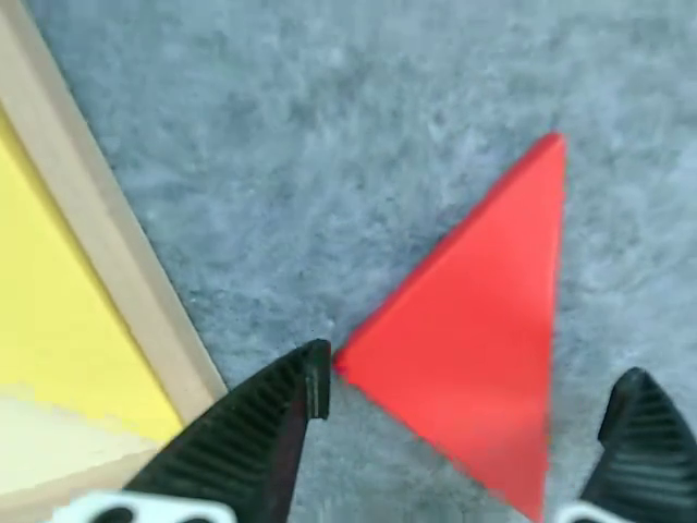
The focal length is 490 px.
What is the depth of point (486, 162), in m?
0.10
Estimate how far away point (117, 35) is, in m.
0.10
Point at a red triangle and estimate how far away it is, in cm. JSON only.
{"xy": [453, 354], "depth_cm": 11.2}
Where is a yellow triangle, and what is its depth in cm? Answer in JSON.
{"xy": [71, 356], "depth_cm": 11.5}
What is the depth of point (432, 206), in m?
0.11
